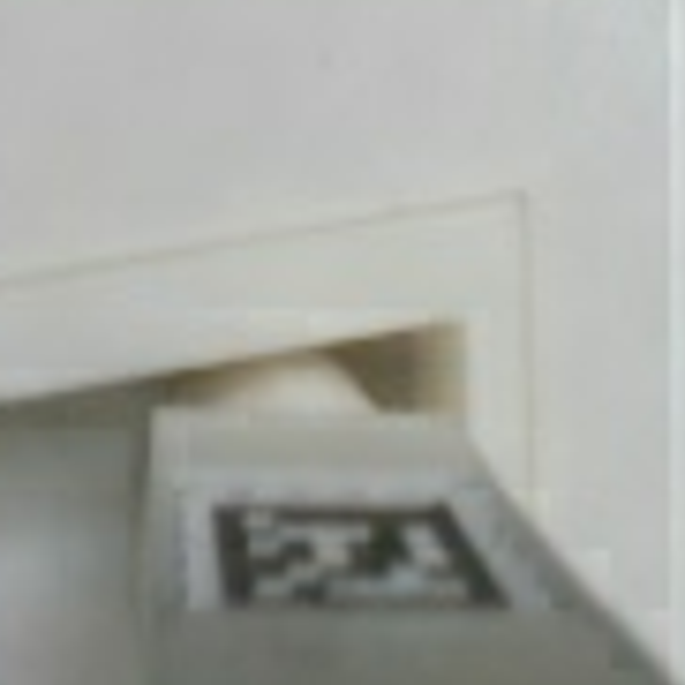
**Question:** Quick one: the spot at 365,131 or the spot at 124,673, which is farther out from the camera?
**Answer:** The spot at 124,673

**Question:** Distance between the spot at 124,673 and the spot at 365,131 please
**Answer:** 54mm

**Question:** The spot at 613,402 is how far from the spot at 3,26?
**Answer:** 66mm

